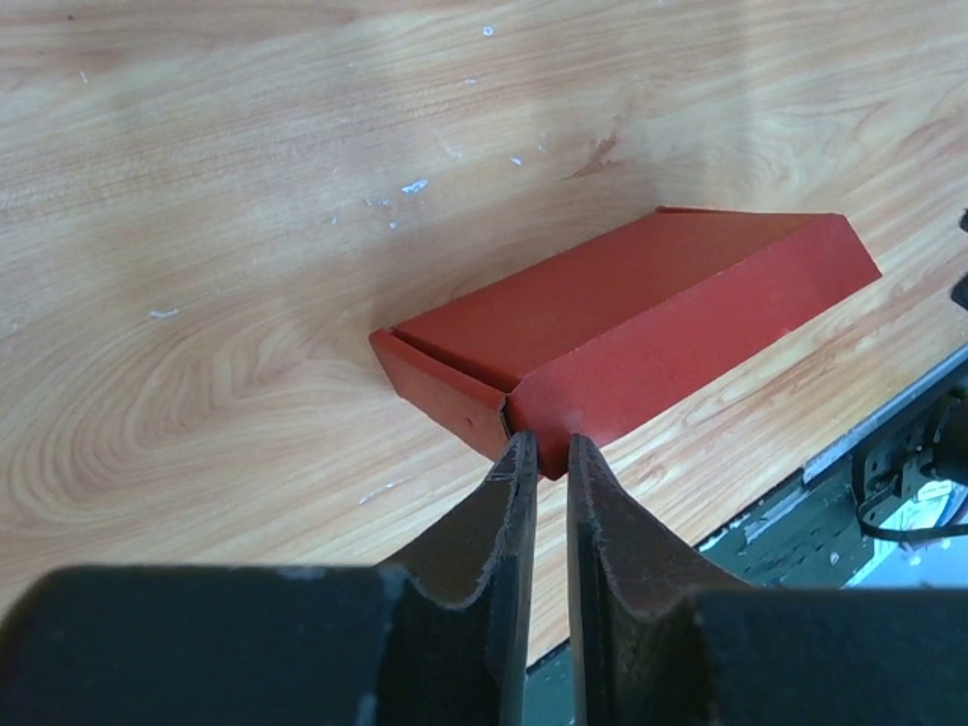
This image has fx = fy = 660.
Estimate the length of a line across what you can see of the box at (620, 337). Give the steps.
Real span ≈ 13.5 cm
Edges: (433, 418), (855, 236)
Apparent span = √((855 − 433)² + (418 − 236)²) = 460 px
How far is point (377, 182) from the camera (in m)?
0.195
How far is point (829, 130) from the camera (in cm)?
31.4
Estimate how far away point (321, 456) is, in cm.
20.8
